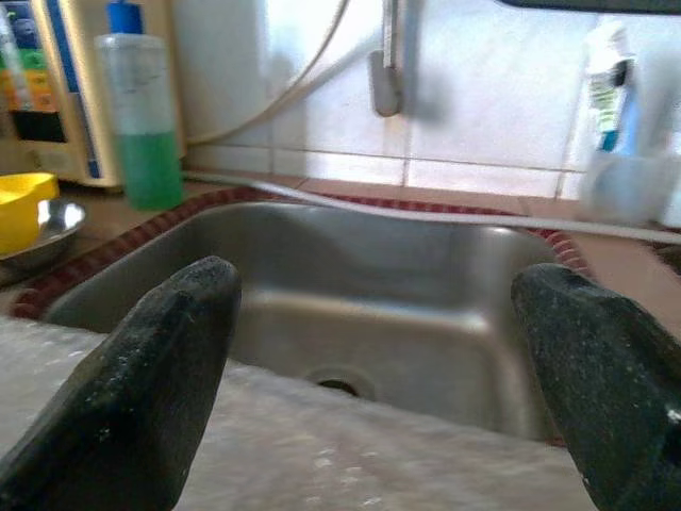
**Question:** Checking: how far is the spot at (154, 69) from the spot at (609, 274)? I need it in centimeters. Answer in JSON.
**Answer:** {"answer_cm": 45.7}

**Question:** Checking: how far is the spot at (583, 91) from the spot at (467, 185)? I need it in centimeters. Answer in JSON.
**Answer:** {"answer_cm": 16.5}

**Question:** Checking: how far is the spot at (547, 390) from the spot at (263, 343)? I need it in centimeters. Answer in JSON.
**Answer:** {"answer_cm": 45.5}

